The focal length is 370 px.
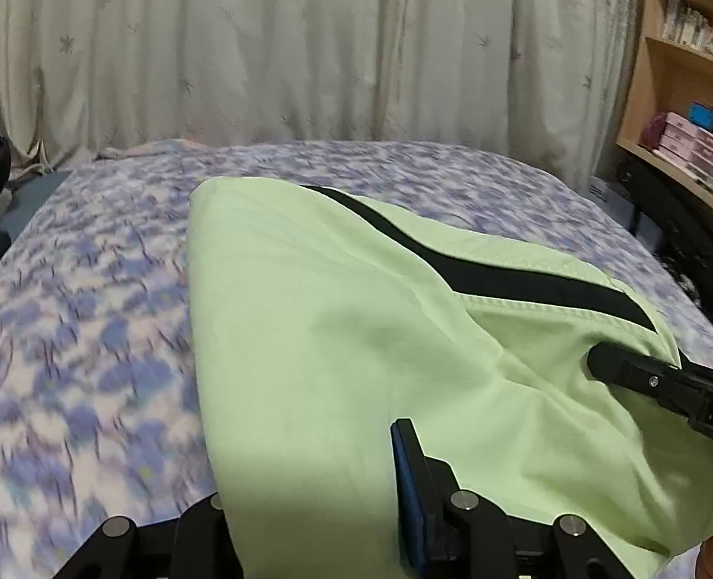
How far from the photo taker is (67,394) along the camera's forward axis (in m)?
0.279

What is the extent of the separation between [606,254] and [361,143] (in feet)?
2.308

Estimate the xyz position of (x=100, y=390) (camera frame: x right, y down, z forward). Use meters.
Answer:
(-0.261, 0.095, 0.294)

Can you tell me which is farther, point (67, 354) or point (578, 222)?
point (578, 222)

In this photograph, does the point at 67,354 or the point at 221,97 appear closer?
the point at 67,354

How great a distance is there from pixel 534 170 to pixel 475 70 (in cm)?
37.8

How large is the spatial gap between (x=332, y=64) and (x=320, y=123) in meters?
0.198

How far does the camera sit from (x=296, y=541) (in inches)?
2.50

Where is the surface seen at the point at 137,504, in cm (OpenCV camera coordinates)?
(-18.3, 17.3, 22.4)

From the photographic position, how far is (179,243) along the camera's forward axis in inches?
19.21

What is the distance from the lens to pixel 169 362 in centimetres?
33.8

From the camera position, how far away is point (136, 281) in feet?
1.363

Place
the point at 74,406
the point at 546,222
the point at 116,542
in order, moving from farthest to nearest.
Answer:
the point at 546,222 → the point at 74,406 → the point at 116,542

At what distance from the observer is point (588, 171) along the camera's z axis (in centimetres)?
112.2

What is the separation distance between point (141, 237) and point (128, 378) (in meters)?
0.263

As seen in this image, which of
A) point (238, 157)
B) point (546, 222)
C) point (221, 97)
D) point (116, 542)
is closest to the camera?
point (116, 542)

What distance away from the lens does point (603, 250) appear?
68.4 centimetres

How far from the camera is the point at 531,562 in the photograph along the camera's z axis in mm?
58

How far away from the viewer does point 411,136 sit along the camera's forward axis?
1114 millimetres

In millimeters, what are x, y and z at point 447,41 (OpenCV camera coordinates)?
(284, -775, 915)

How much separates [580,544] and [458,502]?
33mm

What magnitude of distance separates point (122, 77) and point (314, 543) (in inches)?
45.75

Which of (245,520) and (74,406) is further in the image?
(74,406)
